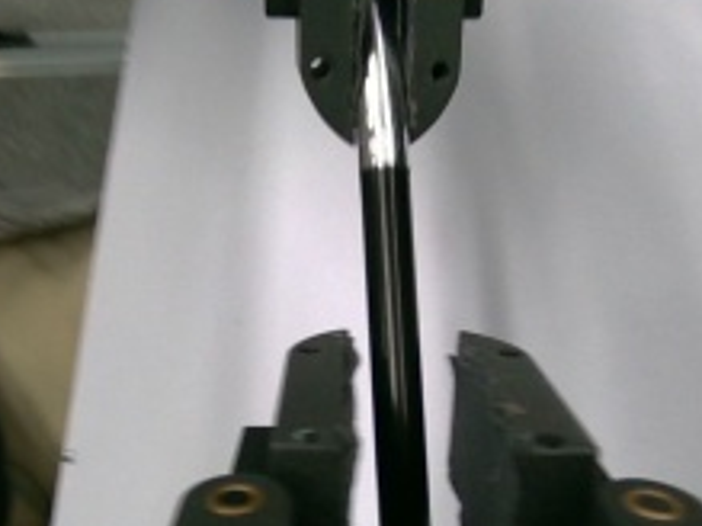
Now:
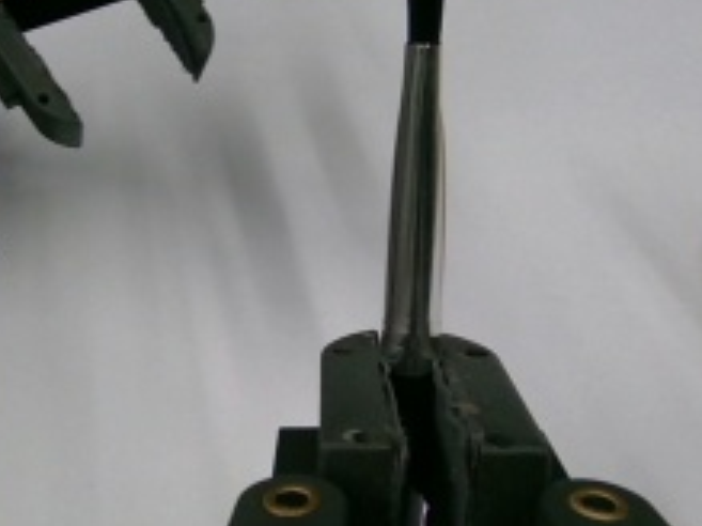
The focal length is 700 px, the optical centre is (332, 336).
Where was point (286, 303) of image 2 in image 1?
[540, 169]
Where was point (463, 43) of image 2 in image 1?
out of view
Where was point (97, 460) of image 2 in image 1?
[253, 303]
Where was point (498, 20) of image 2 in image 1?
out of view
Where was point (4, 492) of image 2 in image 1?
[122, 307]
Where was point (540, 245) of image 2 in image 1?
out of view
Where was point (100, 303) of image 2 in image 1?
[283, 95]
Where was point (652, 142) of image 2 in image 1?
out of view
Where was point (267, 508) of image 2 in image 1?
on the gripper
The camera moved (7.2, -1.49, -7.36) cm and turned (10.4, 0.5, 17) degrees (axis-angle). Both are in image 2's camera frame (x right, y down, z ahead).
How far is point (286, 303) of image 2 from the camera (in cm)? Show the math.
Same point in image 1: (540, 169)
Lens distortion: small
With the camera's turn undone = (540, 169) rotated by (-10.4, -0.5, -17) degrees = (489, 247)
Disparity in x = 489 - 286 = 203 px
Pixels from centre = 489 - 332 = 157 px
Depth = (focal length × move right - pixels from centre × move ahead) / disparity = (700 × 7.2 - 157 × (-7.36)) / 203 = (5040 - (-1155.52)) / 203 = 6195.52 / 203 = 30.5 cm
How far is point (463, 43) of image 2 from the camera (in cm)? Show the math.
Same point in image 1: out of view, so can't triangulate
Estimated depth ≈ 38.8 cm
